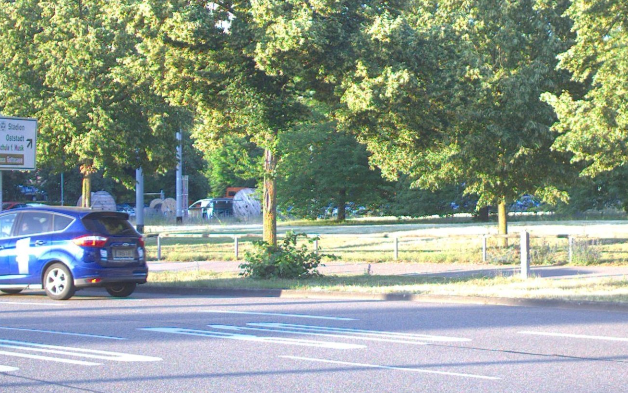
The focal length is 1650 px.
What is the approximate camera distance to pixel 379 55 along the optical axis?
1239 inches

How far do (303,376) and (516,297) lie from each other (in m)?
12.0

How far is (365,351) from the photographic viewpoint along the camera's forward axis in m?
17.8

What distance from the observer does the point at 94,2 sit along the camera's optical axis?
44989 mm

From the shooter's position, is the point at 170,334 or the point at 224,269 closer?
the point at 170,334

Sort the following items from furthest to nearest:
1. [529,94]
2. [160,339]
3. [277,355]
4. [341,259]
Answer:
1. [341,259]
2. [529,94]
3. [160,339]
4. [277,355]

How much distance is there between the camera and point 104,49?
141 feet

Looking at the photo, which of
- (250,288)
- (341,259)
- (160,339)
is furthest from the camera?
(341,259)

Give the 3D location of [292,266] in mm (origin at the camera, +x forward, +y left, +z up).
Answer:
(32572, 423, -1381)

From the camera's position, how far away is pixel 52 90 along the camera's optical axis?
44.6 meters

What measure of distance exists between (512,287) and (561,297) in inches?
155

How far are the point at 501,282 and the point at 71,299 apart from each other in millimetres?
8166

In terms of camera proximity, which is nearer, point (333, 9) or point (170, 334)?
point (170, 334)

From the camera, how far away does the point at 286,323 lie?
22.1 m

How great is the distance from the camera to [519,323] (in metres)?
22.1

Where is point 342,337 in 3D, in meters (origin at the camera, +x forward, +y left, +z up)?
(19.56, -0.34, -1.67)

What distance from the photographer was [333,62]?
32578mm

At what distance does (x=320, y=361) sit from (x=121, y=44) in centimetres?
3097

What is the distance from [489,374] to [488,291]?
1309 centimetres

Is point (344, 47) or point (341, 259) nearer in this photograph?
point (344, 47)

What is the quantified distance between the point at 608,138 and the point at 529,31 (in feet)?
33.9

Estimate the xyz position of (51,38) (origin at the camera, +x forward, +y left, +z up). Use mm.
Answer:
(44620, 7088, 4228)

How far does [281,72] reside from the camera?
32709 millimetres
